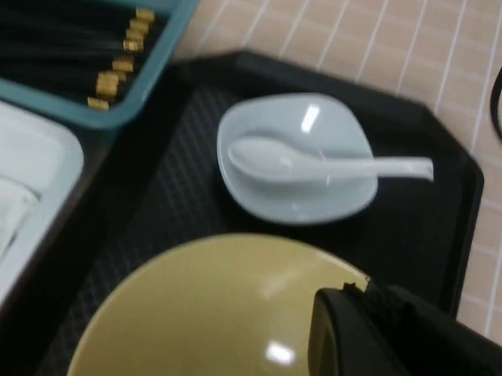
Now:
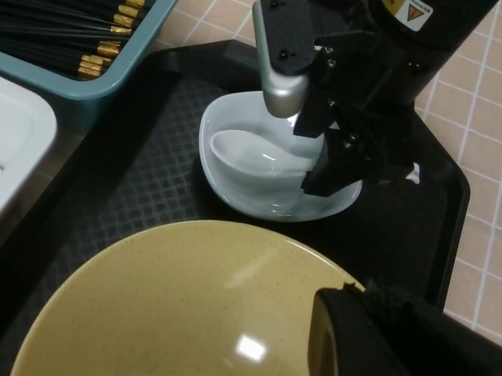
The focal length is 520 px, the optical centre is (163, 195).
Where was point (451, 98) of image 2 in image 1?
[462, 86]
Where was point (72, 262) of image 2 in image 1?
[106, 276]
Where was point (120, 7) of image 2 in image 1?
[131, 22]
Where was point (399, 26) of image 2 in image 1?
moved
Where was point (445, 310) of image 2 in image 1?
[465, 299]
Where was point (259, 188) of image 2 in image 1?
[278, 193]
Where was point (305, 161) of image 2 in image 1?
[322, 161]
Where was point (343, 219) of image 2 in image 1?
[361, 216]
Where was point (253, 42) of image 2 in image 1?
[262, 49]
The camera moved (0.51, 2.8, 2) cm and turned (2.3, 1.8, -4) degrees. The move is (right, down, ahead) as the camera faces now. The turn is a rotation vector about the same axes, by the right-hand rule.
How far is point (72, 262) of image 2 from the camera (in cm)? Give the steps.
In image 1: (106, 276)
Lens distortion: small
Without the rotation = (106, 276) rotated by (-2.3, -1.8, 4) degrees = (83, 293)
Parallax in y = 293 - 262 = 31 px
Pixels from centre = 293 - 195 = 98 px
Depth = (focal length × move down - pixels from centre × move ahead) / parallax = (520 × 2.8 - 98 × 2) / 31 = (1456 - 196) / 31 = 1260 / 31 = 40.6 cm
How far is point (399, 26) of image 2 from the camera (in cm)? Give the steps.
In image 1: it moved, so can't triangulate
Depth by eye ≈ 27.5 cm
